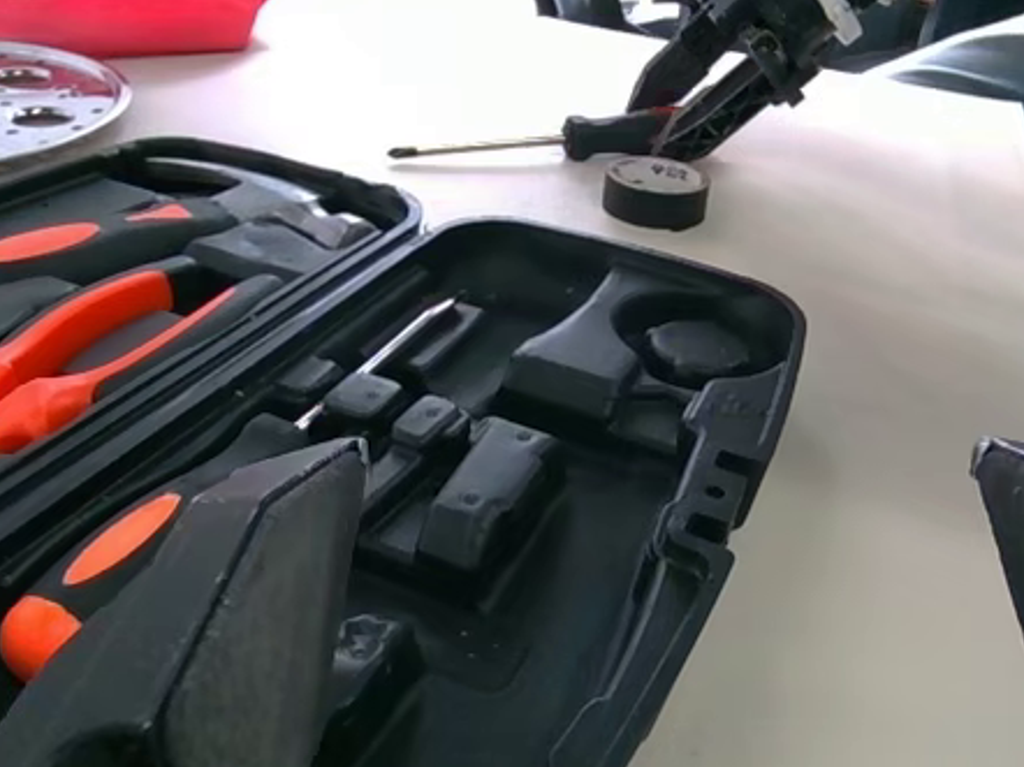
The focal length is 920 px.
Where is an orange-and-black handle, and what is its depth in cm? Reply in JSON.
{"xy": [93, 573], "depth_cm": 17.7}
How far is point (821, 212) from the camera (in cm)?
43.6
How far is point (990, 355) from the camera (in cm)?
33.9
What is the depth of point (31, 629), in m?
0.169
